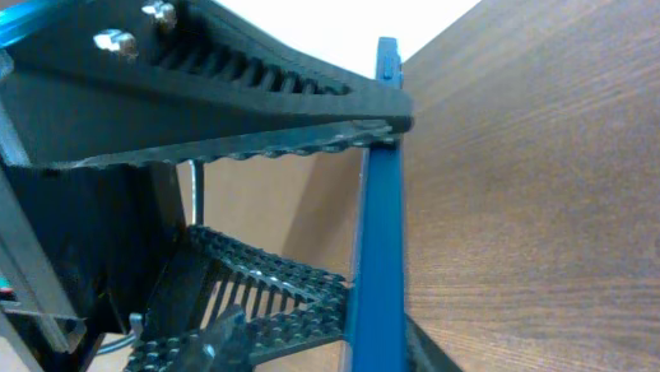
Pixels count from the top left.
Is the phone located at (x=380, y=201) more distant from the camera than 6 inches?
Nope.
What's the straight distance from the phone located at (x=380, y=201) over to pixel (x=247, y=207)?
Roughly 32.6 inches.
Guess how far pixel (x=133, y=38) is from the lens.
Roughly 3.1 inches.
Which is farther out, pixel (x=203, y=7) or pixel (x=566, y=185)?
Pixel (x=566, y=185).
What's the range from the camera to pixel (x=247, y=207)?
Roughly 35.0 inches.
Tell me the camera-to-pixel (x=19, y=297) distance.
Roughly 3.9 inches.
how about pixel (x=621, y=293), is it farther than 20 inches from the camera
Nope.
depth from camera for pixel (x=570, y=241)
Roughly 11.3 inches.
